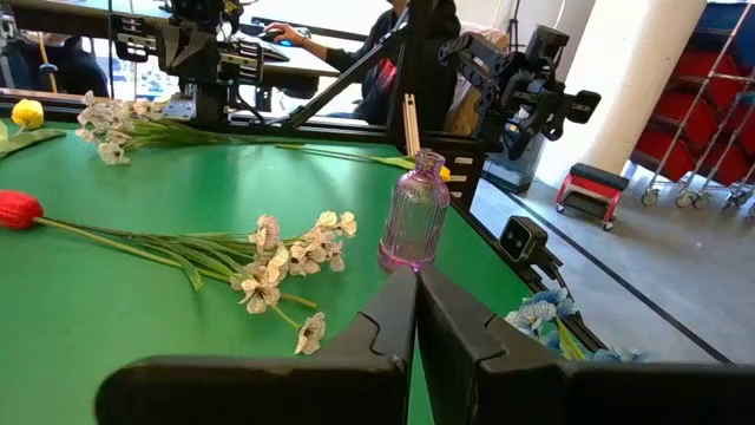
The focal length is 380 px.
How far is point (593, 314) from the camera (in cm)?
182.4
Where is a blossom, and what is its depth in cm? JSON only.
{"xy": [313, 329], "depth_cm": 31.3}
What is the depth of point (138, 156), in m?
0.551
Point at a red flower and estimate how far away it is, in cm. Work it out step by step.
Position in the image: (19, 204)
Edge pixels: (21, 193), (21, 228)
Apparent size = 228 - 193 = 35 px
Physical size: about 3.5 cm
Depth = focal length * physical size / apparent size = 380 * 3.5 / 35 = 38.0 cm
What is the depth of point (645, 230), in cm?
284.6
